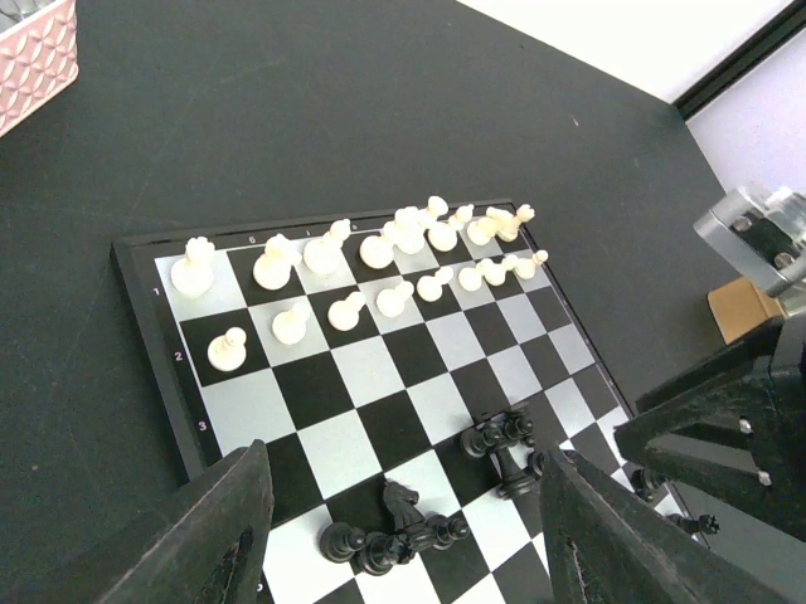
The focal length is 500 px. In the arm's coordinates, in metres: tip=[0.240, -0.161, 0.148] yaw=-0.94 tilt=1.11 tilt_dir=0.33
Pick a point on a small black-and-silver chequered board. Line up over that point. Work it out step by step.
Small black-and-silver chequered board: pixel (378, 371)
Spot straight below the gripper: (229, 551)
Gap right in the image ≈ 0.054 m
Gap up in the image ≈ 0.086 m
Image right, in the arm's axes = (cos(yaw), sin(yaw)) = (cos(-0.94), sin(-0.94)) = (0.590, -0.808)
Image up, in the arm's axes = (-sin(yaw), cos(yaw)) = (0.808, 0.590)
Move = gap right × image right + gap up × image up = 0.054 × (0.590, -0.808) + 0.086 × (0.808, 0.590) = (0.101, 0.007) m
Goal = tip + move = (0.240, -0.161) + (0.101, 0.007) = (0.341, -0.154) m
Distance to move = √(0.101² + 0.007²) = 0.101 m
Lined up before moving (within 0.02 m)? 0.101 ≥ 0.02, so no
